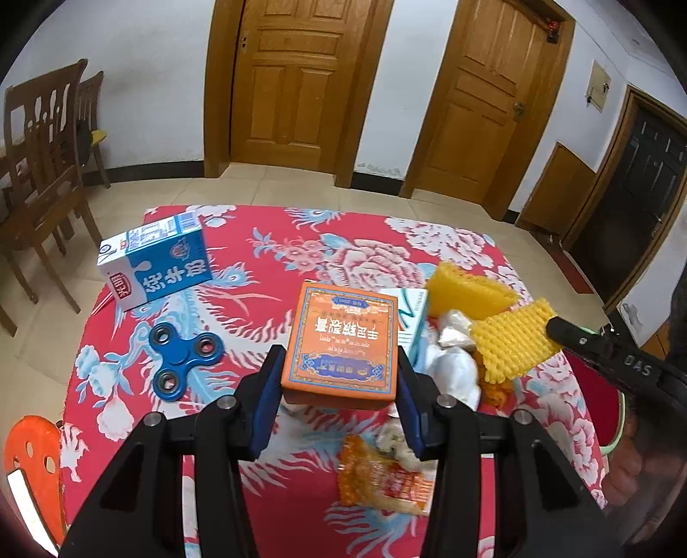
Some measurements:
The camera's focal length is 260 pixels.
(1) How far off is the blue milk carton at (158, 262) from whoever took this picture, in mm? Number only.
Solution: 197
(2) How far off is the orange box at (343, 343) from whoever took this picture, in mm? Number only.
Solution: 101
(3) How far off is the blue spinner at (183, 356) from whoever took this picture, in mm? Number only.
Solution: 176
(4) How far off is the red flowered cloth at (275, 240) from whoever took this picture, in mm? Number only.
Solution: 310
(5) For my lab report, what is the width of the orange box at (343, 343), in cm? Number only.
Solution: 4.3
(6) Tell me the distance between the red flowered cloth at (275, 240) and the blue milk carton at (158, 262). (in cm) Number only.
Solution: 14.5
